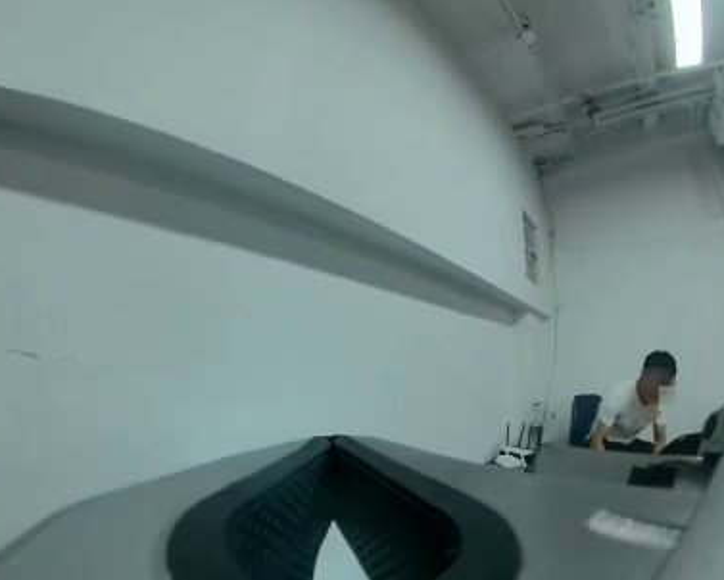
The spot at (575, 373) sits ninety-two inches from the camera.
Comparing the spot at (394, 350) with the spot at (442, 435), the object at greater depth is the spot at (442, 435).
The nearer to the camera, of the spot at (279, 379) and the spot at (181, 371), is the spot at (181, 371).
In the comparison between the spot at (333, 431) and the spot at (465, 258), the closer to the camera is the spot at (333, 431).
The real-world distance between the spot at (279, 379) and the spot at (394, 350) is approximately twenty-one inches.
